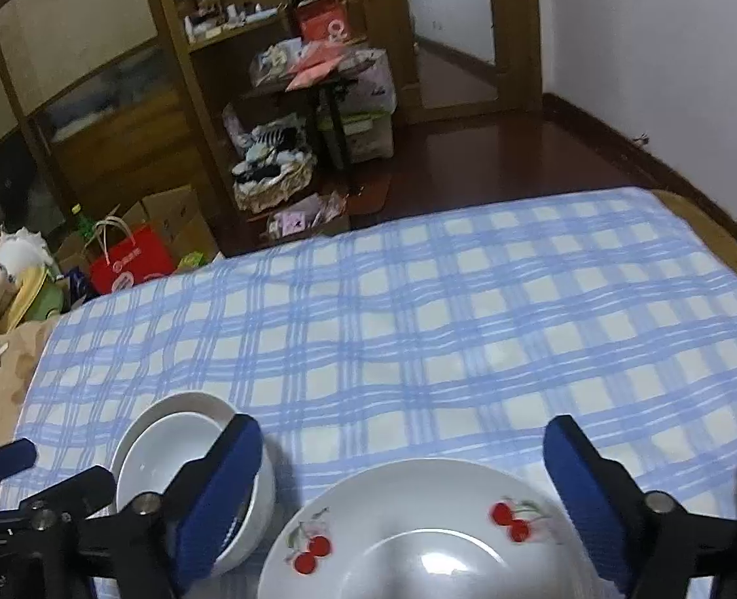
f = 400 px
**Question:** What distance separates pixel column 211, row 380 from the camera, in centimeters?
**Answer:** 35.0cm.

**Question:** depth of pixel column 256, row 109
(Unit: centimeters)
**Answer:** 140.7cm.

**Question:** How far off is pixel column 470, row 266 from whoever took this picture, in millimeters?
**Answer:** 383mm.

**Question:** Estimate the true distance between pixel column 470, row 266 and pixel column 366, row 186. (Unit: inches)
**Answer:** 44.1in.

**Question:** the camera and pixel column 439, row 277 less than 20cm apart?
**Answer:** No.

